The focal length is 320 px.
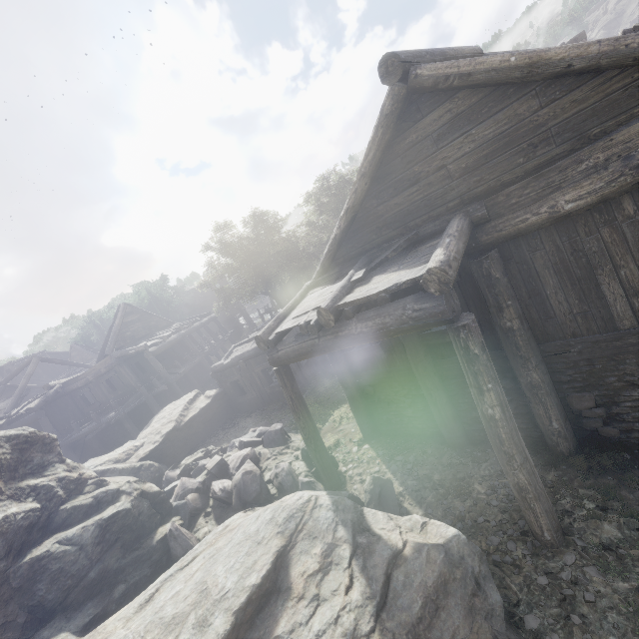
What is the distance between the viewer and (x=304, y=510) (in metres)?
5.48

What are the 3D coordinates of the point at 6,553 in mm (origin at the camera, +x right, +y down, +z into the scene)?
(-5798, 4337, 5918)

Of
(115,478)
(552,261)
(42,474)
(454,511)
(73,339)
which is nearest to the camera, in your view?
(552,261)

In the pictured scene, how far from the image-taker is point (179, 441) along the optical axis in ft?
47.7

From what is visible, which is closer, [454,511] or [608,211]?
[608,211]

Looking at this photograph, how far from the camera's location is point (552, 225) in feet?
17.3

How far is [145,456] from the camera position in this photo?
12.9 m

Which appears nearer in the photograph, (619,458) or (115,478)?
(619,458)

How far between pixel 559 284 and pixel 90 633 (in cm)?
1006

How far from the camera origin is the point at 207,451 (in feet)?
40.6

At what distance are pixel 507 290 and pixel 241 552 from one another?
21.2ft

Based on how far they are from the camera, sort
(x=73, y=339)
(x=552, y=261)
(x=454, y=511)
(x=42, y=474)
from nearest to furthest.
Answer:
(x=552, y=261) → (x=454, y=511) → (x=42, y=474) → (x=73, y=339)

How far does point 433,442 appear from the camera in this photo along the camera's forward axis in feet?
26.9

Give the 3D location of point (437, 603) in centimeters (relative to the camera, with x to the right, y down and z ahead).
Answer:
(154, 371, 417)

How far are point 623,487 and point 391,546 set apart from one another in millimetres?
4004

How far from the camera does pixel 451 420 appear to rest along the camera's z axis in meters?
7.53

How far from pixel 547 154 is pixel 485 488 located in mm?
6132

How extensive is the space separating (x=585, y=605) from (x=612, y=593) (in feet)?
1.25

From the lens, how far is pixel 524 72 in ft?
15.0

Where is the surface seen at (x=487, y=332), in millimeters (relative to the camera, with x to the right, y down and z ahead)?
(3443, 276, 6539)

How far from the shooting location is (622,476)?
17.6ft

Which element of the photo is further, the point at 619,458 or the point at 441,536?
the point at 619,458

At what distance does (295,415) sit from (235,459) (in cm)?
314
